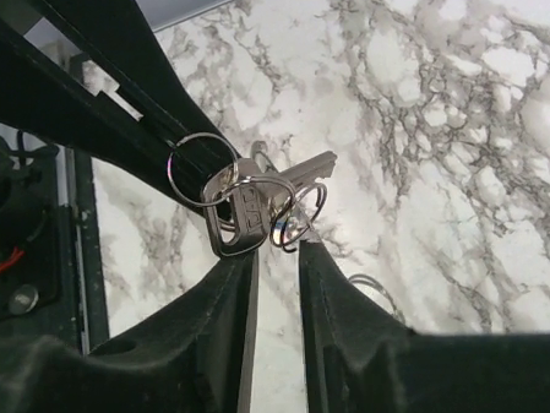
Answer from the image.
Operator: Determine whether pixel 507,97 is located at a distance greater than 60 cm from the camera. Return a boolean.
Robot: False
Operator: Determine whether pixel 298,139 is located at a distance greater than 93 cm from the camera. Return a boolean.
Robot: False
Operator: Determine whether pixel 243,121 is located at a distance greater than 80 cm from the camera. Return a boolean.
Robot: False
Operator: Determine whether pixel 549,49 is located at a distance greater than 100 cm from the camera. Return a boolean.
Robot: False
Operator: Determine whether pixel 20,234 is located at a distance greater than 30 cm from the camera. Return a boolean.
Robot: True
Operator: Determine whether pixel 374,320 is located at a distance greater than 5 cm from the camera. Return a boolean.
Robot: True
